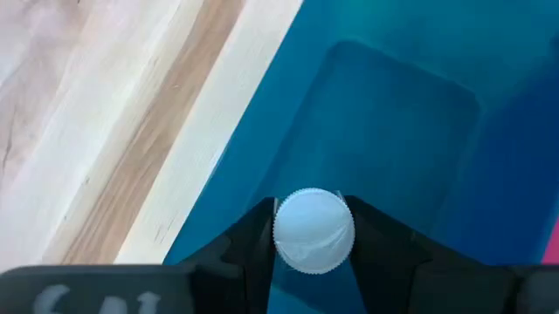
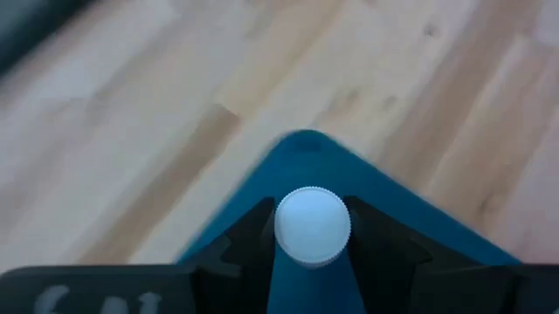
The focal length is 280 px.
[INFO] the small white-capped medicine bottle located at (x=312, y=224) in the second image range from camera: 9.2 cm.
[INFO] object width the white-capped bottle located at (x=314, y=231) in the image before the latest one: 2.5 cm.
